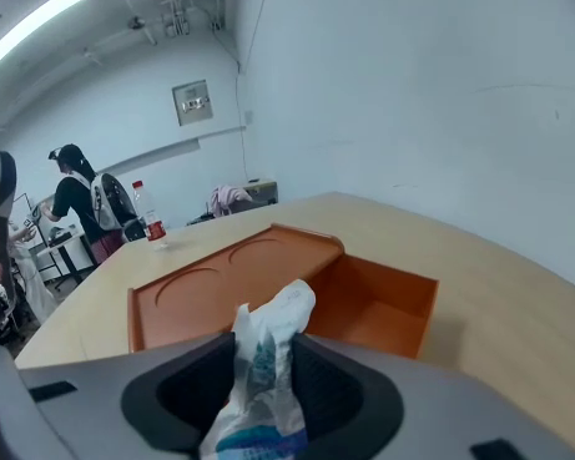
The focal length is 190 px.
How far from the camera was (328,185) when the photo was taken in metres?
1.006

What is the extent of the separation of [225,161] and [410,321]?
2733 mm

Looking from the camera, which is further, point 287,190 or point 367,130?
point 287,190

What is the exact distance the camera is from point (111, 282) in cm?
36.4

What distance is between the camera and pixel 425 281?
0.587 feet

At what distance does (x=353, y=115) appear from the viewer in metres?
0.659

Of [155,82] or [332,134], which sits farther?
[155,82]

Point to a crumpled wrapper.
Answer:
(258, 415)

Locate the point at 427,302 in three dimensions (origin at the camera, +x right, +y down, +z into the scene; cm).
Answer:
(16.1, 7.9, 18.4)

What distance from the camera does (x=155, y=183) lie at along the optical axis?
2299mm

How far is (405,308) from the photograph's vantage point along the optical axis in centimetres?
20.8

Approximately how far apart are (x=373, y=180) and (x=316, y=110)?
0.503 m

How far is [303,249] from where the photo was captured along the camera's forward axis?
0.249m

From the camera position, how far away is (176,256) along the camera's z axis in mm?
462

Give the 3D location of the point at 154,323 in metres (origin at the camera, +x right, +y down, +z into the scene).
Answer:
(-0.129, 0.093, 0.145)

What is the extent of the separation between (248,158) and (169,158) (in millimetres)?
1141

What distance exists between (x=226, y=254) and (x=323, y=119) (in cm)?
87.6

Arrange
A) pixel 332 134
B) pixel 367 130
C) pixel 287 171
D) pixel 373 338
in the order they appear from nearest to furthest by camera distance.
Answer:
pixel 373 338
pixel 367 130
pixel 332 134
pixel 287 171
